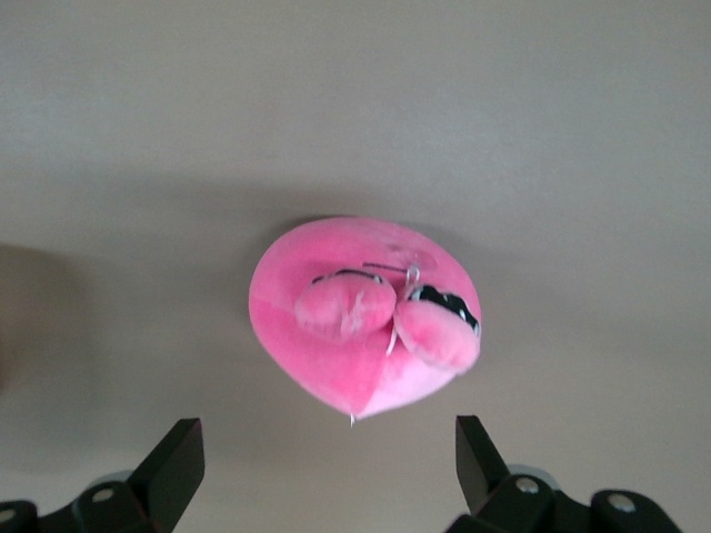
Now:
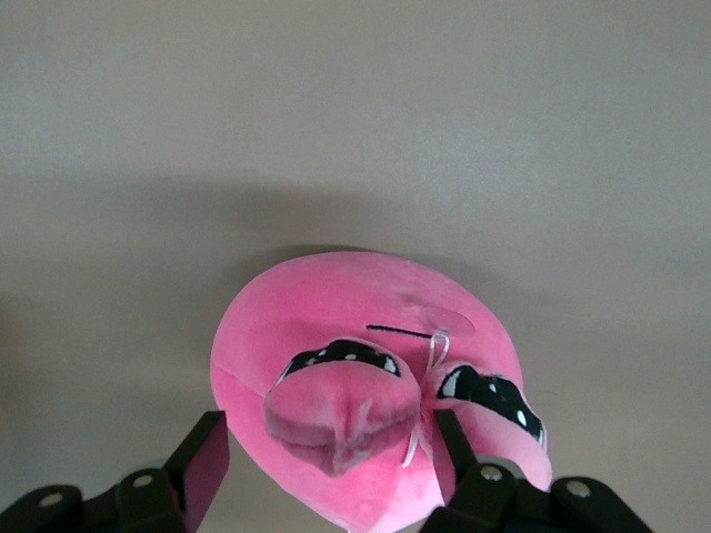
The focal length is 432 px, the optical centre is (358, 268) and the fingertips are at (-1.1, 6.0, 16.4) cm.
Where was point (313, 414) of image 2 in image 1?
[328, 302]
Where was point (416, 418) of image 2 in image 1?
[392, 311]
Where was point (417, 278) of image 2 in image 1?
[400, 234]
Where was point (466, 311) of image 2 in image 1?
[435, 257]
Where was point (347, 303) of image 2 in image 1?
[349, 249]
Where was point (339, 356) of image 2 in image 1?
[345, 275]
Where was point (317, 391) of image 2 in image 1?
[330, 290]
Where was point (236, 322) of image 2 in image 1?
[268, 265]
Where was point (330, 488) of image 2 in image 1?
[338, 373]
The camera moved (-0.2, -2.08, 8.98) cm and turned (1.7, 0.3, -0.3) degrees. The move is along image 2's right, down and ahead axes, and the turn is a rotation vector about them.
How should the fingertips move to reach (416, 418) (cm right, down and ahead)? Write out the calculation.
In image 1: (392, 311)
Lens distortion: small
With the camera's turn undone = (392, 311) rotated by (-1.7, -0.3, 0.3) degrees = (390, 324)
Shift in y = 324 - 418 = -94 px
Pixels from centre = 324 - 268 = 56 px
Depth = (focal length * move down - pixels from centre * move ahead) / shift = (432 * (-2.08) - 56 * 8.98) / (-94) = (-898.56 - 502.88) / (-94) = -1401.44 / (-94) = 14.9 cm
Right of the camera = (x - centre x) * depth / focal length = (416 - 358) * 14.9 / 432 = 2.0 cm
Down from the camera = (y - centre y) * depth / focal length = (418 - 268) * 14.9 / 432 = 5.2 cm
Offset = (right, down, depth) - fingertips = (2.0, 5.2, 14.9) - (-1.1, 6.0, 16.4) = (3.1, -0.8, -1.5) cm
Would the fingertips close on that exact spot? maybe
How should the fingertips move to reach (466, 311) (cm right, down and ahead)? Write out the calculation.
In image 1: (435, 257)
Lens distortion: small
With the camera's turn undone = (435, 257) rotated by (-1.7, -0.3, 0.3) degrees = (433, 270)
Shift in y = 270 - 311 = -41 px
Pixels from centre = 270 - 268 = 2 px
Depth = (focal length * move down - pixels from centre * move ahead) / shift = (432 * (-2.08) - 2 * 8.98) / (-41) = (-898.56 - 17.96) / (-41) = -916.52 / (-41) = 22.4 cm
Right of the camera = (x - centre x) * depth / focal length = (466 - 358) * 22.4 / 432 = 5.6 cm
Down from the camera = (y - centre y) * depth / focal length = (311 - 268) * 22.4 / 432 = 2.2 cm
Offset = (right, down, depth) - fingertips = (5.6, 2.2, 22.4) - (-1.1, 6.0, 16.4) = (6.7, -3.8, 6.0) cm
Would the fingertips close on that exact spot? no
